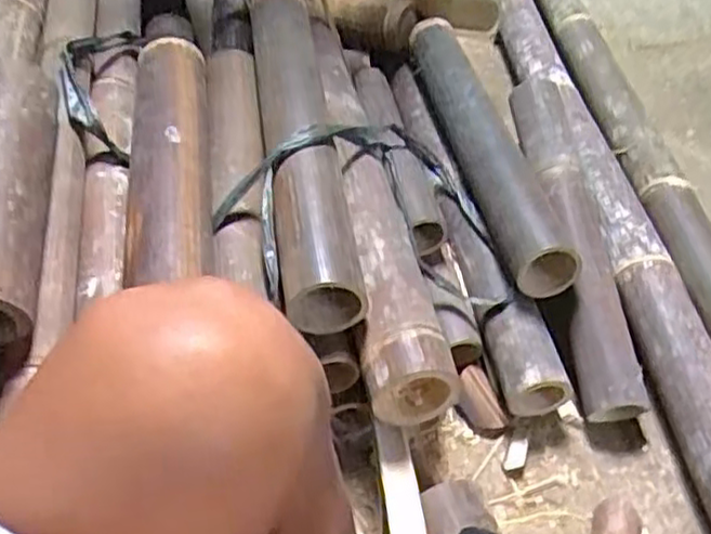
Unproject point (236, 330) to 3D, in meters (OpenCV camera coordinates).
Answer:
(-0.047, 0.025, 0.309)

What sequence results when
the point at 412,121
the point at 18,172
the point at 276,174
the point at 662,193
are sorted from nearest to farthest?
1. the point at 18,172
2. the point at 276,174
3. the point at 662,193
4. the point at 412,121

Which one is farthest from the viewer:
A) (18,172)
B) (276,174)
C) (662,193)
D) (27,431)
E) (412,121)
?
(412,121)

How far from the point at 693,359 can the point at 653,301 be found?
0.280 feet

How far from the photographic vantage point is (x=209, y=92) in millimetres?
951

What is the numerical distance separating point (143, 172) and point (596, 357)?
0.52m

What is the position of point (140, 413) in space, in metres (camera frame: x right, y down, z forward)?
(-0.079, 0.053, 0.289)

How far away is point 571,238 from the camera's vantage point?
0.83 metres

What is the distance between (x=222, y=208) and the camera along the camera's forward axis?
79.7 cm

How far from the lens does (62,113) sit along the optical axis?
32.62 inches

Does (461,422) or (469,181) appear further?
(469,181)

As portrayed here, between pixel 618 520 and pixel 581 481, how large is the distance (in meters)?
0.06

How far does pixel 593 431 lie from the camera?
81.0 cm

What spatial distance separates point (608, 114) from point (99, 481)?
3.103ft

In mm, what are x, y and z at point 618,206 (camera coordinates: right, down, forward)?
(321, -74, 931)

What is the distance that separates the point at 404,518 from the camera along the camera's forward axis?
71.1cm

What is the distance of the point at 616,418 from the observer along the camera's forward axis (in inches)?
31.95

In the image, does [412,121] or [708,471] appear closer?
[708,471]

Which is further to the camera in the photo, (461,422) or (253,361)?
(461,422)

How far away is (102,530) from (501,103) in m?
1.10

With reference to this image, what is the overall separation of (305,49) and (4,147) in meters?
0.42

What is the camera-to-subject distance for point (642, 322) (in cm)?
85.7

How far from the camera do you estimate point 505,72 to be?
48.29 inches
